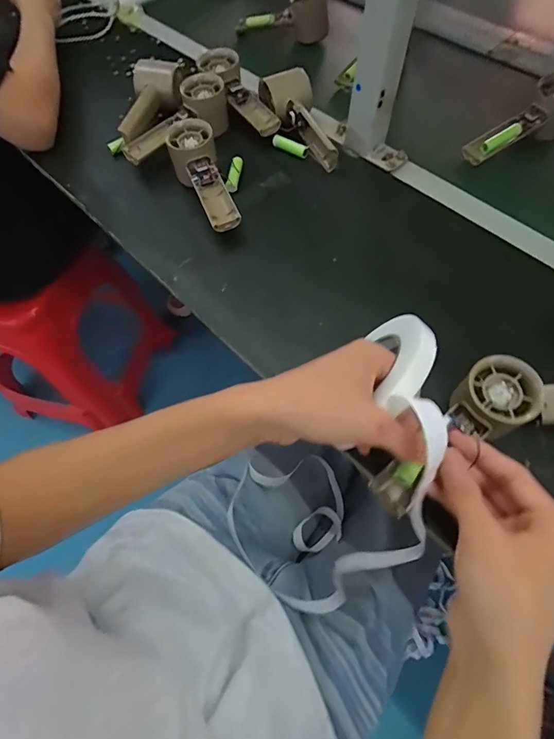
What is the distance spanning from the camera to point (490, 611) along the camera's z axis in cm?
22.4

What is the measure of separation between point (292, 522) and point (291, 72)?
1.876ft

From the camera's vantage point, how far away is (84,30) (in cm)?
68.8

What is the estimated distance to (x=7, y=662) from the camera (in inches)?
8.65

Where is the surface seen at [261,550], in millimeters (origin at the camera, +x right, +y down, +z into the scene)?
(-18, 208, 469)

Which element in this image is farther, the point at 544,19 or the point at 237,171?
the point at 544,19

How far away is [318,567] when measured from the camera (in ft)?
1.668

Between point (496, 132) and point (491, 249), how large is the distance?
18.8cm

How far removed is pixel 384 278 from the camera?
0.453m

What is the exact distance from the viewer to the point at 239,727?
0.337 meters

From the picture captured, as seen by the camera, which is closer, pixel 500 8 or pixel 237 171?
pixel 237 171

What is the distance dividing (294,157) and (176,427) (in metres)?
0.413

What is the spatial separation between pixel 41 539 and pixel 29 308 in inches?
25.89

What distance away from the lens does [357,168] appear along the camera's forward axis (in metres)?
0.525

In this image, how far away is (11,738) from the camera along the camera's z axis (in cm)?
20.3

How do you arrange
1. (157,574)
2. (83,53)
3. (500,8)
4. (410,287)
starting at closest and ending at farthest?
(157,574)
(410,287)
(83,53)
(500,8)

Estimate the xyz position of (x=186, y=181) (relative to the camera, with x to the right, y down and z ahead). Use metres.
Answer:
(-0.115, -0.237, 0.516)

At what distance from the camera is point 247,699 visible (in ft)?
1.153

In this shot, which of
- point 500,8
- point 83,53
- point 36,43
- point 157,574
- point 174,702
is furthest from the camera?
point 500,8

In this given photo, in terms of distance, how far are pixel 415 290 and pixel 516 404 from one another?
17.5 centimetres

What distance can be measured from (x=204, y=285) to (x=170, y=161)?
0.178 metres

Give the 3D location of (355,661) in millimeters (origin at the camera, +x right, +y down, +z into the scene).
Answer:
(77, 289, 404)

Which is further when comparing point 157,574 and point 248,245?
point 248,245
